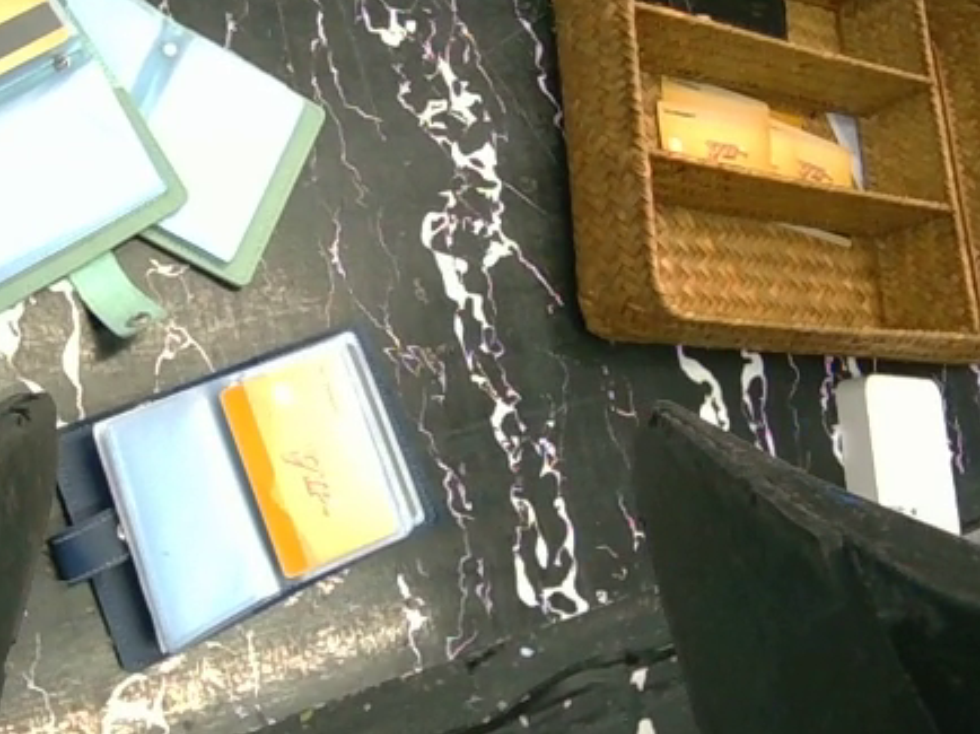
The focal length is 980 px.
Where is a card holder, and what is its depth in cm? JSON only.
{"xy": [152, 477], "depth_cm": 39.1}
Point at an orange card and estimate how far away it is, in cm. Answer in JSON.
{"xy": [299, 425], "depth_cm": 43.0}
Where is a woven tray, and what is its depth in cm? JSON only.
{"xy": [696, 269], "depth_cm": 57.5}
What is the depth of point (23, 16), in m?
0.407
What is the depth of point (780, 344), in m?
0.554
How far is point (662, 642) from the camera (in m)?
0.520
